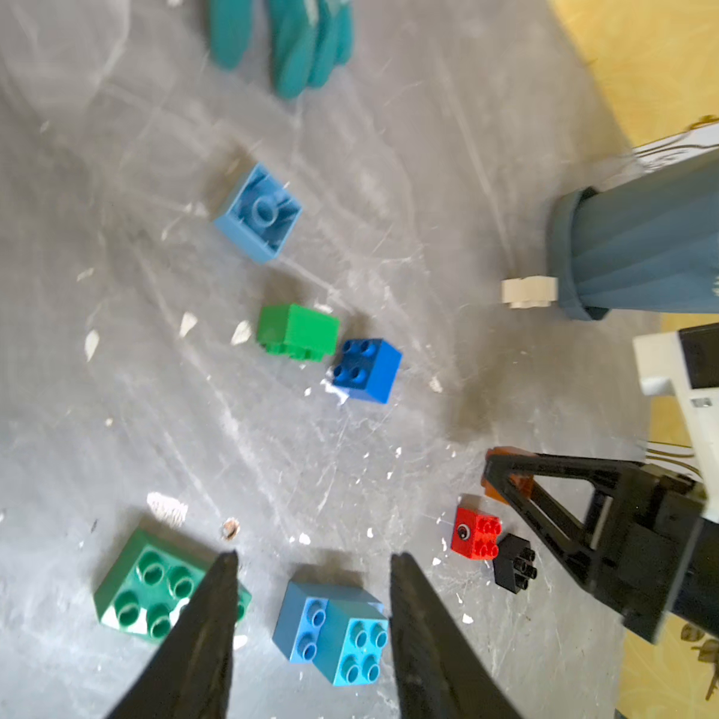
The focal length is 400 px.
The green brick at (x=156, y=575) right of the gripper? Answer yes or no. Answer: No
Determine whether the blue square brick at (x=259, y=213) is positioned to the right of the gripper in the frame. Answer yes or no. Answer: No
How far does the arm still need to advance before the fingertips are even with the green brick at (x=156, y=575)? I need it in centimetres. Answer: 5.0 centimetres
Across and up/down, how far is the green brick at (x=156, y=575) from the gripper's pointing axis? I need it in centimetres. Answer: Left 6.5 centimetres; down 7.1 centimetres
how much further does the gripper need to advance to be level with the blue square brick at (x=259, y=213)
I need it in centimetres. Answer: 15.2 centimetres
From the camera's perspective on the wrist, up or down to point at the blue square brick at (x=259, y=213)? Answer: Up
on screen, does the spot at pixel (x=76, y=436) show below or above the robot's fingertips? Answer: Above
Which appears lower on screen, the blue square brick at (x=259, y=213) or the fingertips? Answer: The fingertips
